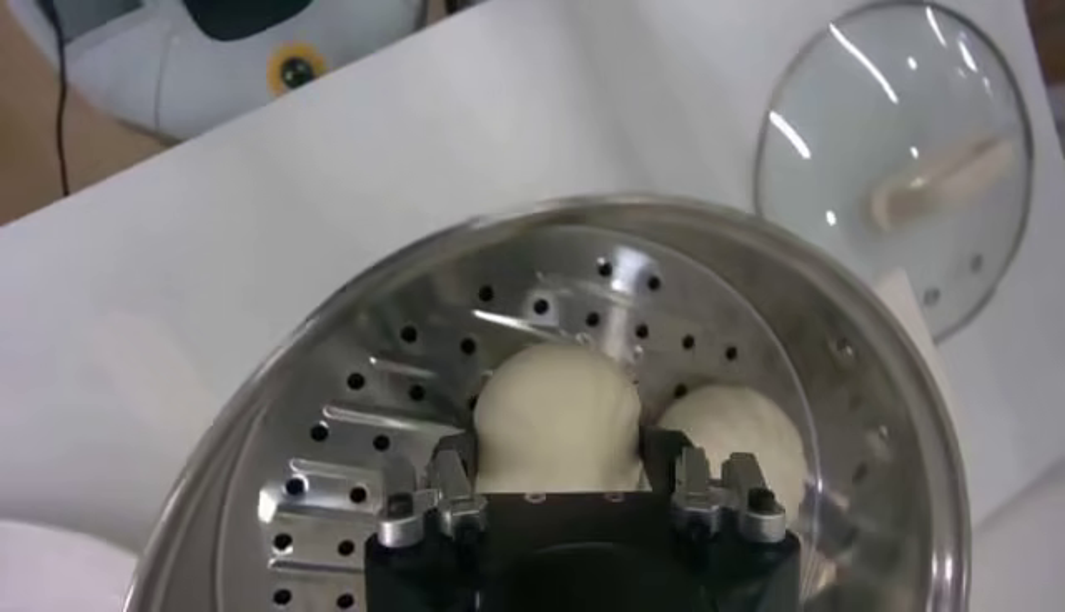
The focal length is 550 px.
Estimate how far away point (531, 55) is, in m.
0.376
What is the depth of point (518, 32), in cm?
37.3
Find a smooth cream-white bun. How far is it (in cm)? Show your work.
Pixel: (729, 419)
Edge pixels: (683, 398), (805, 476)
Apparent span = √((805 − 683)² + (476 − 398)²) = 145 px
True span ≈ 6.6 cm
Depth = focal length × true span / apparent span = 550 × 6.6 / 145 = 25.0 cm
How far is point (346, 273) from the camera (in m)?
0.357
